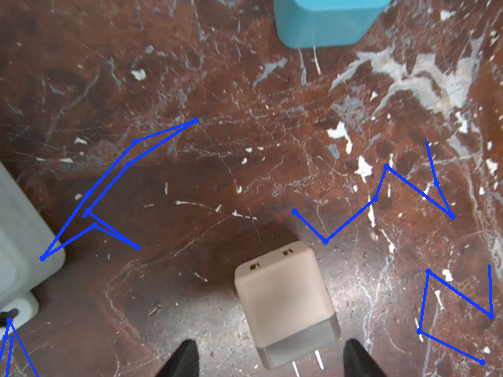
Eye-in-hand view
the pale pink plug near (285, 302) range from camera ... 12.2 centimetres
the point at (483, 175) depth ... 15.4 centimetres
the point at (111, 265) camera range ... 14.2 centimetres
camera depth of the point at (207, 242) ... 14.5 centimetres
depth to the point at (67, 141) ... 14.0 centimetres
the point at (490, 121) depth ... 15.3 centimetres
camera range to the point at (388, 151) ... 15.0 centimetres
